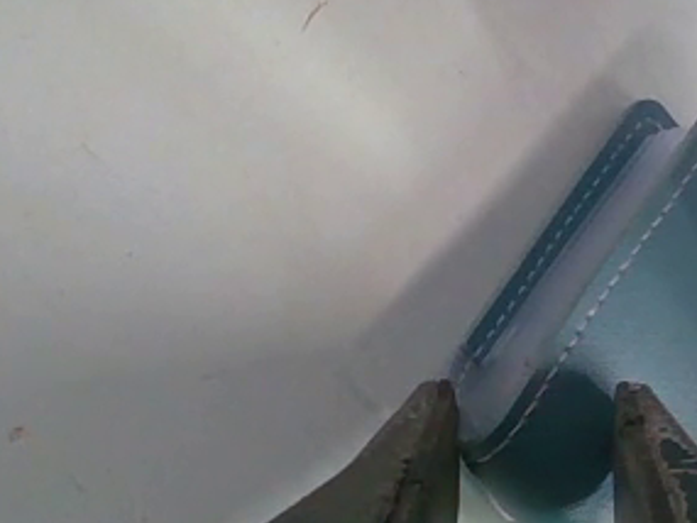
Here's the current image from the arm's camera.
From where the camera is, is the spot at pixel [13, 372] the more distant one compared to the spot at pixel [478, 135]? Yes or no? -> no
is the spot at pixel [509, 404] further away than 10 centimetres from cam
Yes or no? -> yes
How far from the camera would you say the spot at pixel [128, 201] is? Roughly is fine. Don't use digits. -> fourteen centimetres
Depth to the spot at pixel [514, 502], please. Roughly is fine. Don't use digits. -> fourteen centimetres
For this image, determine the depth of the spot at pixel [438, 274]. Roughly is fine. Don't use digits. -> sixteen centimetres
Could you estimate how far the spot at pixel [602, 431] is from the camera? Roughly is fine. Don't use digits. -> fifteen centimetres
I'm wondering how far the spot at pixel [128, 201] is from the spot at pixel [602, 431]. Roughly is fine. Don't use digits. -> seven centimetres
